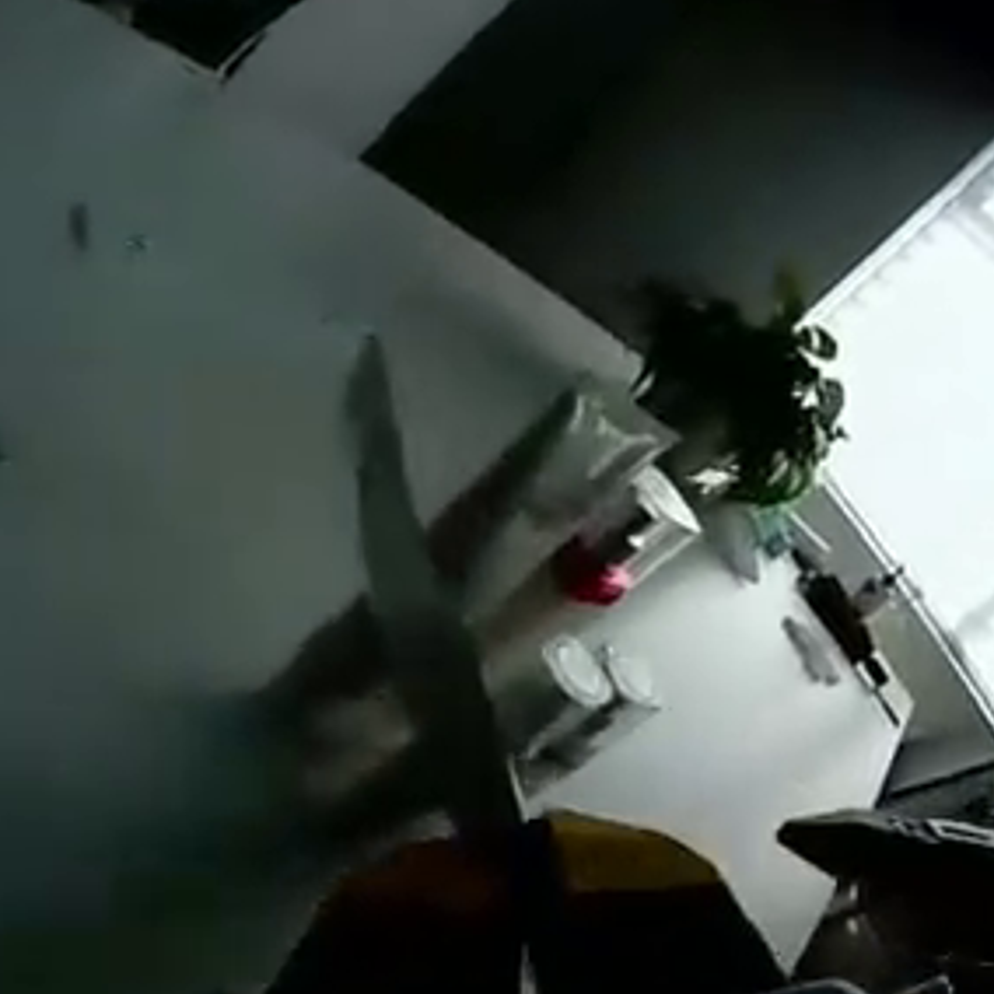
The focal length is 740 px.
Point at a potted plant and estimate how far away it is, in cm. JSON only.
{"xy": [747, 393], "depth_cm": 100.7}
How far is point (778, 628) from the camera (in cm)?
102.4
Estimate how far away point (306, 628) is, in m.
0.328
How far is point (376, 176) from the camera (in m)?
1.101
